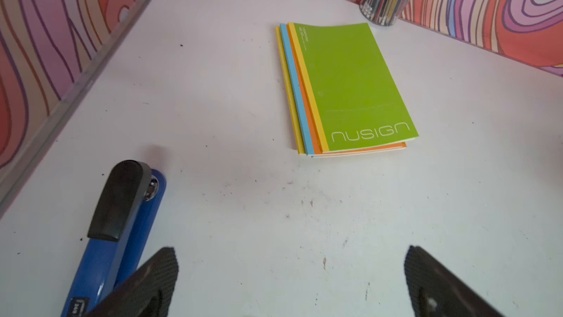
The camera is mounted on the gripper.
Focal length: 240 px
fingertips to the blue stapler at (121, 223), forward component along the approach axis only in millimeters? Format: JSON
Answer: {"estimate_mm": 78}
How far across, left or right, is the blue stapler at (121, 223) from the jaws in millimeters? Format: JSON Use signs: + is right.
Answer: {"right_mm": -138}
